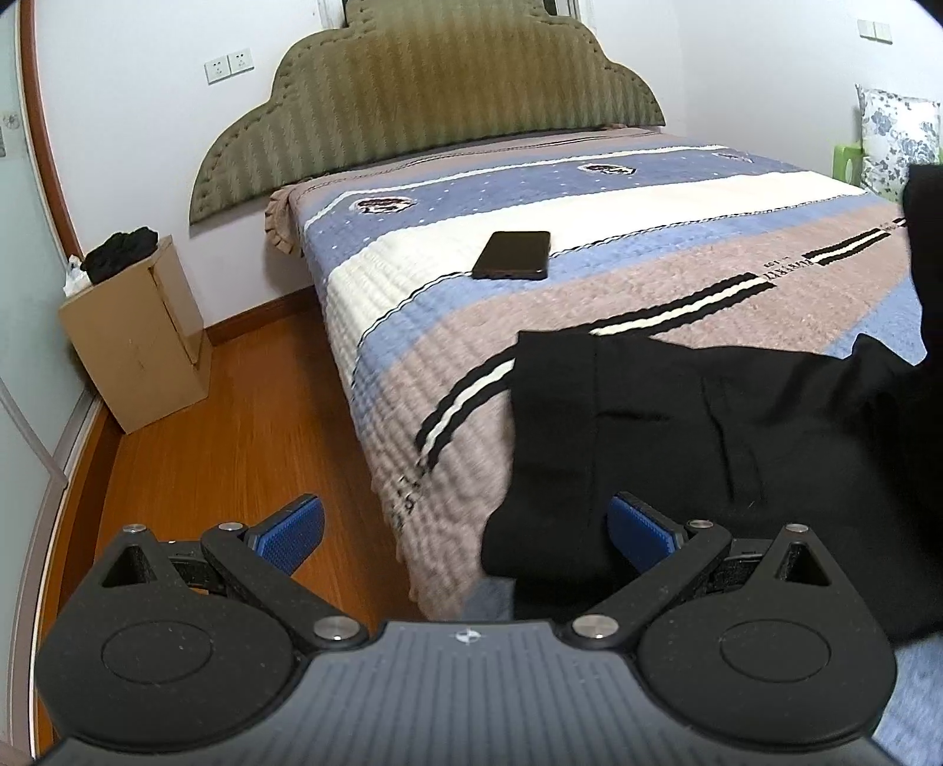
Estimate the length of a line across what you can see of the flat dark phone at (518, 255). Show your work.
Physical size ≈ 7.8 cm
Edge pixels: (479, 255), (549, 255)
Size in the image = 549 − 479 = 70 px
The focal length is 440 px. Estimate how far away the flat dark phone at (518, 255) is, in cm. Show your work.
Depth = focal length × physical size ÷ size in the image = 440 × 7.8 ÷ 70 = 49.0 cm
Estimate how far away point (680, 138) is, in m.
1.386
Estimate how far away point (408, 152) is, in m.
1.492
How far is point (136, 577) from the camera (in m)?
0.069
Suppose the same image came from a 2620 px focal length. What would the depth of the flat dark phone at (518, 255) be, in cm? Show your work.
Depth = focal length × physical size ÷ size in the image = 2620 × 7.8 ÷ 70 = 291.9 cm
